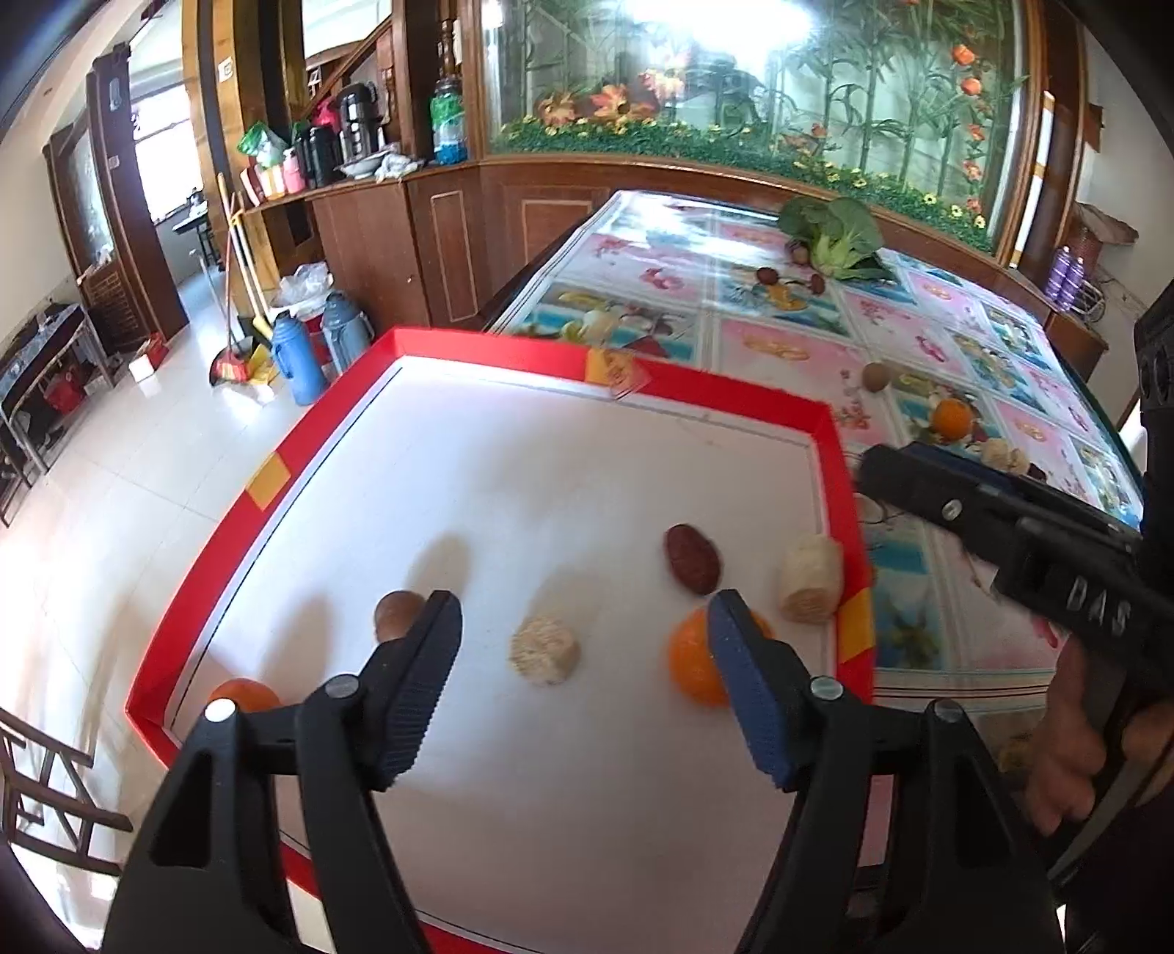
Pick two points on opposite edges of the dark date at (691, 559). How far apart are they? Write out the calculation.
Real span: about 2.0 cm
Edges: (670, 573), (715, 545)
Span in pixels = sqrt((715 - 670)^2 + (573 - 545)^2) = 53 px
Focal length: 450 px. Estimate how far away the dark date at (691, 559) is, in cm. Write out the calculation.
Distance from the camera = focal length * real span / span in pixels = 450 * 2.0 / 53 = 17.0 cm
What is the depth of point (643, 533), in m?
0.19
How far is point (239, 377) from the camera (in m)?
1.56
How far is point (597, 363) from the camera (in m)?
0.23
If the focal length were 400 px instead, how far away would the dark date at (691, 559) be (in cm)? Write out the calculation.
Distance from the camera = focal length * real span / span in pixels = 400 * 2.0 / 53 = 15.1 cm
